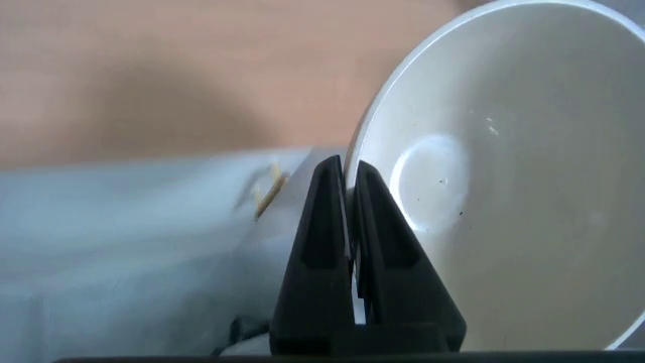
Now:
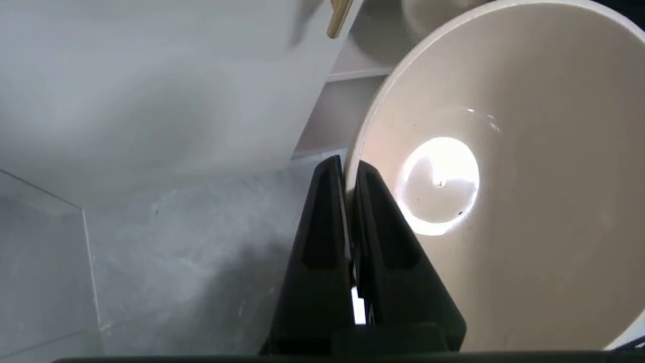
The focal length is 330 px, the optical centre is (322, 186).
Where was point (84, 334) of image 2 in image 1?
out of view
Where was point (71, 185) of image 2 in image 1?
[46, 276]
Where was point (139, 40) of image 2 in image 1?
[131, 223]
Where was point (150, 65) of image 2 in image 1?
[134, 228]
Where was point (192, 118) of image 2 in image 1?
[157, 241]
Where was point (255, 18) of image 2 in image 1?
[206, 209]
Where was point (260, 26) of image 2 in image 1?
[209, 210]
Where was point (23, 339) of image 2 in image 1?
out of view
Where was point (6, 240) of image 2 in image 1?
out of view
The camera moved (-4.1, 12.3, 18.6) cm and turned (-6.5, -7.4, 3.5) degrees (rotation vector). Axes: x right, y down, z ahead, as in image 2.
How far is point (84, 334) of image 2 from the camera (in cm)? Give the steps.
Match in image 1: out of view, so can't triangulate
Depth by eye ~ 56.7 cm
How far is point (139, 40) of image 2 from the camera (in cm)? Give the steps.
Match in image 1: (131, 223)
Lens distortion: small
Corrected for the turn = (131, 223) rotated by (6.5, 7.4, -3.5) degrees = (187, 194)
Parallax in y = 194 - 40 = 154 px
Pixels from centre = 194 - 186 = 8 px
Depth = (focal length * move down - pixels from centre * move ahead) / parallax = (330 * 12.3 - 8 * 18.6) / 154 = (4059 - 148.8) / 154 = 3910.2 / 154 = 25.4 cm
